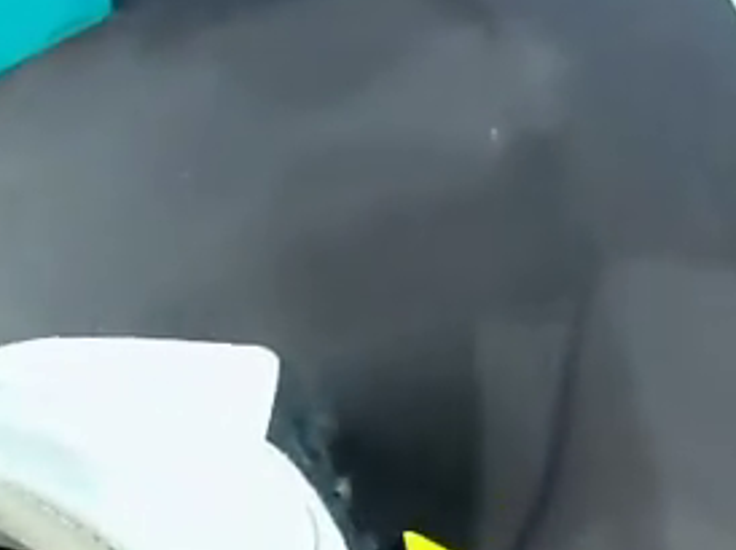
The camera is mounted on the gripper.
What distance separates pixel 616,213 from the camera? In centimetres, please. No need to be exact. 46cm.
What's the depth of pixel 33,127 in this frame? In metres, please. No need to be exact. 0.50m.
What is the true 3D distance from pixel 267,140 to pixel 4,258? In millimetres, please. 288mm.
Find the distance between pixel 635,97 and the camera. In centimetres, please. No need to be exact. 48cm.
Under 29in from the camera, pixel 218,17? Yep.
